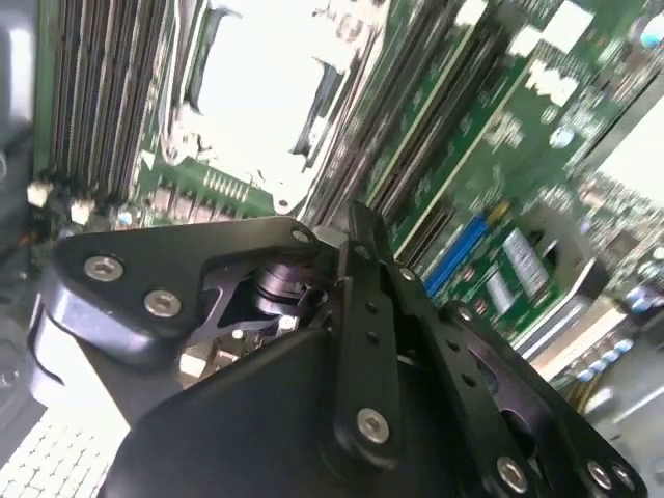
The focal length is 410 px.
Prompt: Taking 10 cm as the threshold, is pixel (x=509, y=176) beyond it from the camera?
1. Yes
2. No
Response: 1

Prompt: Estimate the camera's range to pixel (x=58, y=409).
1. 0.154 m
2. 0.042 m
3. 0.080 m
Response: 3

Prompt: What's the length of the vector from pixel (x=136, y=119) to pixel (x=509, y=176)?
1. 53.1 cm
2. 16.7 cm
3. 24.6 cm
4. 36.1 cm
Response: 2

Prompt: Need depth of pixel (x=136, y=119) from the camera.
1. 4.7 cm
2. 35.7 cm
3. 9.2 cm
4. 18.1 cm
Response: 4

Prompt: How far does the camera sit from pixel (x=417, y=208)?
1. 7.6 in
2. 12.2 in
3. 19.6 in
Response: 1

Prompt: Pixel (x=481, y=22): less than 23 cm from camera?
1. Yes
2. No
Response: 1

